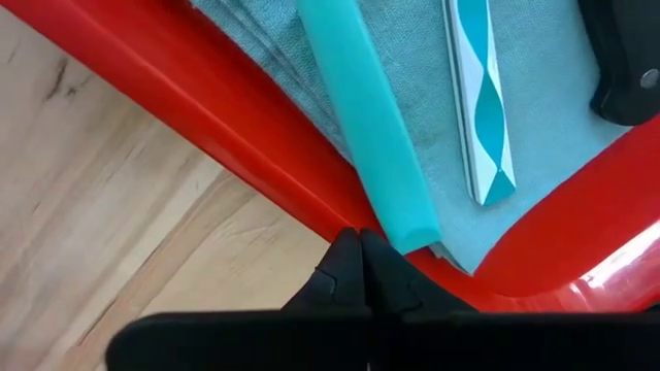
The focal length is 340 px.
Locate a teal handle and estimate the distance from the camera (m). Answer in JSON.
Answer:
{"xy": [363, 123], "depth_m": 0.102}

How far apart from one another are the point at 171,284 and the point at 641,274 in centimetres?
22.0

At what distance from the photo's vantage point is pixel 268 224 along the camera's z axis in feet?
0.424

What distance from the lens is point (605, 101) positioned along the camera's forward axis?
0.122m

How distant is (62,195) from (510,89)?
15.5 centimetres

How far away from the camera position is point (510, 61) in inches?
4.46

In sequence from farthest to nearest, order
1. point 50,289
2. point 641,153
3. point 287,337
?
point 641,153
point 50,289
point 287,337

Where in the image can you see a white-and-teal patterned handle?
[482, 108]

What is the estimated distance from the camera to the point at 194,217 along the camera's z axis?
0.395ft

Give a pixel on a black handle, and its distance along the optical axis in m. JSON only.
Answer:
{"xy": [626, 71], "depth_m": 0.115}

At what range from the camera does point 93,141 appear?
0.102m

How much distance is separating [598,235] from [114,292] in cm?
21.4

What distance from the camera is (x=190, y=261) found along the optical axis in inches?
5.07

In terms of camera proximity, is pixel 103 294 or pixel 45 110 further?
pixel 103 294

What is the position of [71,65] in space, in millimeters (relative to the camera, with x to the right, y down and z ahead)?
(-73, -35, 93)

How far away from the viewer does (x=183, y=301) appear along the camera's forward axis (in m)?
0.137

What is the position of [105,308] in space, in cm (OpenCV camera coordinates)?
(-8.9, 4.7, 13.0)

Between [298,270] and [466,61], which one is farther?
[298,270]

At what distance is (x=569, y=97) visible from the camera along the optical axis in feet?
0.407

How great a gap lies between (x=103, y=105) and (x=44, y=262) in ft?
0.204
